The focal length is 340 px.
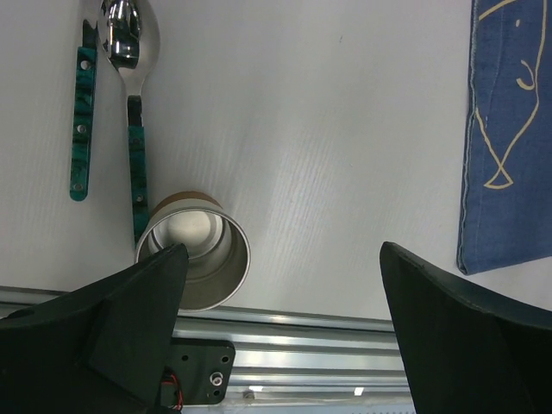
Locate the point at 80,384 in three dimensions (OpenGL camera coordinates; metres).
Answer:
(-0.044, -0.039, -0.073)

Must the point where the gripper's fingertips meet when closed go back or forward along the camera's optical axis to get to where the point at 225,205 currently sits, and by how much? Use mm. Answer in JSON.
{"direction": "forward", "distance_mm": 162}

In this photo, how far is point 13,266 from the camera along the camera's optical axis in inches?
10.66

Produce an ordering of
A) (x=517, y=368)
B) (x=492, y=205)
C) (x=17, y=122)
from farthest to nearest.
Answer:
(x=492, y=205), (x=17, y=122), (x=517, y=368)

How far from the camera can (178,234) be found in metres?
0.305

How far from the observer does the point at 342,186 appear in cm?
34.2

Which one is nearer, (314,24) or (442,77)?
(314,24)

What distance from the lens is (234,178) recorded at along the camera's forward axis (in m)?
0.307

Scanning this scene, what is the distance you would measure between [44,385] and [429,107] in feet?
1.224

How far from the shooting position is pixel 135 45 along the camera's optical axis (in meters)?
0.240

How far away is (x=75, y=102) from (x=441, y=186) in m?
0.362

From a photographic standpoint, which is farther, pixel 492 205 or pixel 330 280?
pixel 492 205

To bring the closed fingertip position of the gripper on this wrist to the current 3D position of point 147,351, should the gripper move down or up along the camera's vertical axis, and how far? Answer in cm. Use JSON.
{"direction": "down", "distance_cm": 2.7}

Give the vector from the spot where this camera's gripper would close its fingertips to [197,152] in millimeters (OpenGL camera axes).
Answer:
(-73, 67, -142)

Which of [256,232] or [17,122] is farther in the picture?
[256,232]

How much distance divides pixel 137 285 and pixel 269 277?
250mm

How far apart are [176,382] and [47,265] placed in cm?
16.6

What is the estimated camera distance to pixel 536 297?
0.482 metres

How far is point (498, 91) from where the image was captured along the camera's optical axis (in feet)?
1.202

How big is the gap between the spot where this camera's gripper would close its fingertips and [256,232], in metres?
0.179

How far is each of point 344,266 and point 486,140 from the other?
217 millimetres

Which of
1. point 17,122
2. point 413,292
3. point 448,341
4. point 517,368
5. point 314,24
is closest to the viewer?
point 517,368

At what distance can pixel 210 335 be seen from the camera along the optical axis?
0.340m

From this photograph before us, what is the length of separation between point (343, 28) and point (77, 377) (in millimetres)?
321

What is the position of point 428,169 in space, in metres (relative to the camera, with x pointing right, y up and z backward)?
(0.162, 0.042, -0.367)

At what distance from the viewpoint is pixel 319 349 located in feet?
1.268

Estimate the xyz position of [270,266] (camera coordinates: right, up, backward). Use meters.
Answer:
(-0.010, -0.059, -0.341)
